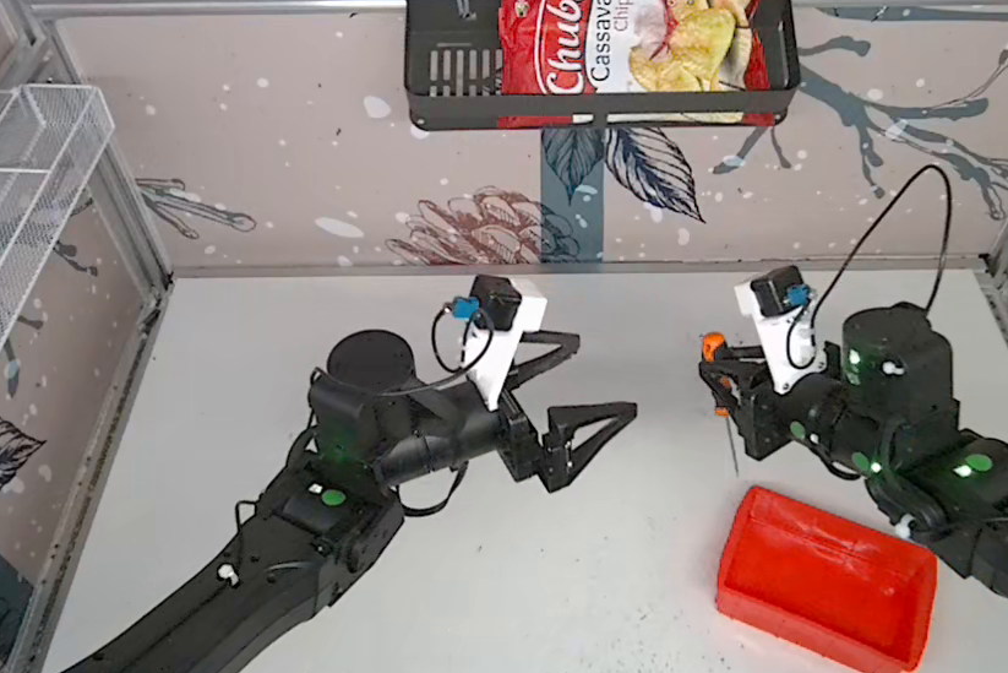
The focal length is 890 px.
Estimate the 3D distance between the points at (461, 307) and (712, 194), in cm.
68.6
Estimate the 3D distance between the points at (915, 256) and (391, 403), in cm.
96.6
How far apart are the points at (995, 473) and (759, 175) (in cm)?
67.7
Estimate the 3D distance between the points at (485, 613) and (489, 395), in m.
0.373
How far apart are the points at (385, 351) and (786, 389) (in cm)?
31.4
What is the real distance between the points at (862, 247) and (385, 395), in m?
0.355
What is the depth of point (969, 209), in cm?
121.2
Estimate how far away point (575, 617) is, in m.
0.919
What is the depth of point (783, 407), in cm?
69.2
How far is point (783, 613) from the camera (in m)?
0.857
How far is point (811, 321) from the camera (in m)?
0.672
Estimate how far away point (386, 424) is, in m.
0.592
